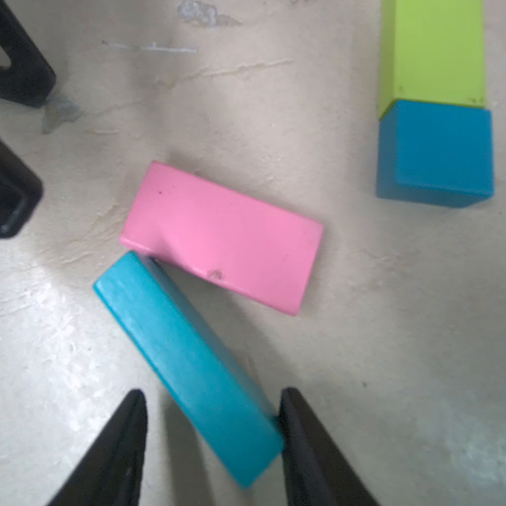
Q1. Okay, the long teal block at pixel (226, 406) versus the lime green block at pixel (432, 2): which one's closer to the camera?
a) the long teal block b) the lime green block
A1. a

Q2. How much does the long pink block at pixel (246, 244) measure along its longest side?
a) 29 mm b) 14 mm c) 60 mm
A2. c

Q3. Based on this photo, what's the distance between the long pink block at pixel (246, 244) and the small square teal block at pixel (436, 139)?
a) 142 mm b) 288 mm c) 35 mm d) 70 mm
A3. d

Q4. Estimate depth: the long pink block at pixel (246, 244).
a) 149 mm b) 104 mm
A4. b

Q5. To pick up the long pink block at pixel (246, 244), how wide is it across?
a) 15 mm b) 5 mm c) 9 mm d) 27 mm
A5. d

